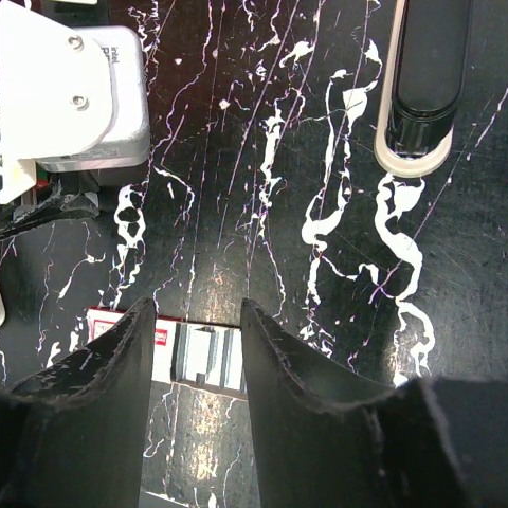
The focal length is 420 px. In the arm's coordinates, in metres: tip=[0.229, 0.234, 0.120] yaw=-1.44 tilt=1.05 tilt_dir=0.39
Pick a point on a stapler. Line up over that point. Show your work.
Stapler: pixel (428, 74)
Where the gripper would land: (276, 310)
Offset right in the image ≈ 0.082 m
Offset up in the image ≈ 0.096 m
Image right, in the arm's axes = (cos(yaw), sin(yaw)) = (cos(-1.44), sin(-1.44)) = (0.130, -0.991)
Image up, in the arm's axes = (-sin(yaw), cos(yaw)) = (0.991, 0.130)
Move = offset right × image right + offset up × image up = 0.082 × (0.130, -0.991) + 0.096 × (0.991, 0.130) = (0.106, -0.069) m
Target = tip + move = (0.229, 0.234) + (0.106, -0.069) = (0.335, 0.165) m
Length of the move = √(0.106² + (-0.069)²) = 0.126 m
Lined up already (within 0.02 m)? 0.126 ≥ 0.02, so no
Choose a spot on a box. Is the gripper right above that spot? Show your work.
Box: pixel (200, 361)
Where the gripper would land: (276, 310)
Offset right in the image ≈ -0.046 m
Offset up in the image ≈ -0.030 m
Image right, in the arm's axes = (cos(yaw), sin(yaw)) = (cos(-1.44), sin(-1.44)) = (0.130, -0.991)
Image up, in the arm's axes = (-sin(yaw), cos(yaw)) = (0.991, 0.130)
Move = offset right × image right + offset up × image up = -0.046 × (0.130, -0.991) + (-0.030) × (0.991, 0.130) = (-0.036, 0.042) m
Target = tip + move = (0.229, 0.234) + (-0.036, 0.042) = (0.193, 0.276) m
Length of the move = √((-0.036)² + 0.042²) = 0.055 m
Lined up (within 0.02 m)? 0.055 ≥ 0.02, so no
